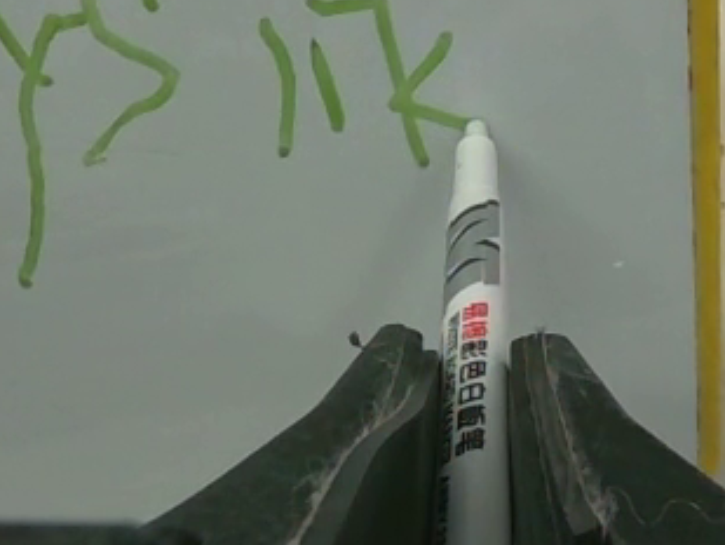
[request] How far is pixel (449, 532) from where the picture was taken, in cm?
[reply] 10.9 centimeters from the camera.
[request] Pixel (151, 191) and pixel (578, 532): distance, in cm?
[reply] Roughly 16.4 centimeters in a straight line.
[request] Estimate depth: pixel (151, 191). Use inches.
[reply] About 8.7 inches from the camera.
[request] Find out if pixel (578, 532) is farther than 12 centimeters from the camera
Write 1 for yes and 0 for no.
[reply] 0
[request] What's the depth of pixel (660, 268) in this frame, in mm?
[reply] Roughly 221 millimeters.
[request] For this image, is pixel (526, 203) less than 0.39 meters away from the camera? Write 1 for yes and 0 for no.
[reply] 1
